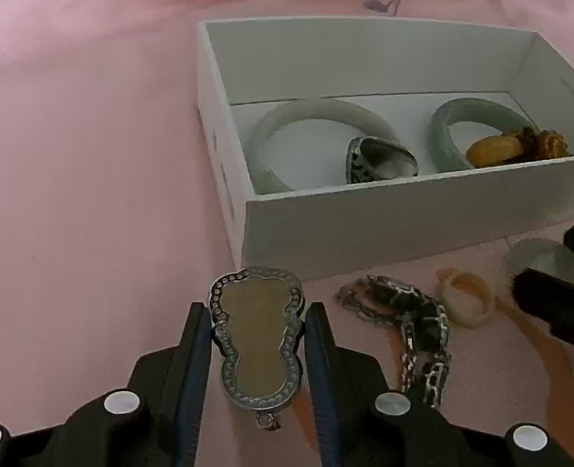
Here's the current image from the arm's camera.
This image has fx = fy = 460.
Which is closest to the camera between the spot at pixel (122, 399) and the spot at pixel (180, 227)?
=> the spot at pixel (122, 399)
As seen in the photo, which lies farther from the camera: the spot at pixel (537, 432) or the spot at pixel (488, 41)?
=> the spot at pixel (488, 41)
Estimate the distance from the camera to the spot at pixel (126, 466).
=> about 0.067 m
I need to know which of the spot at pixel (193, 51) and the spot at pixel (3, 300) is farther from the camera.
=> the spot at pixel (193, 51)
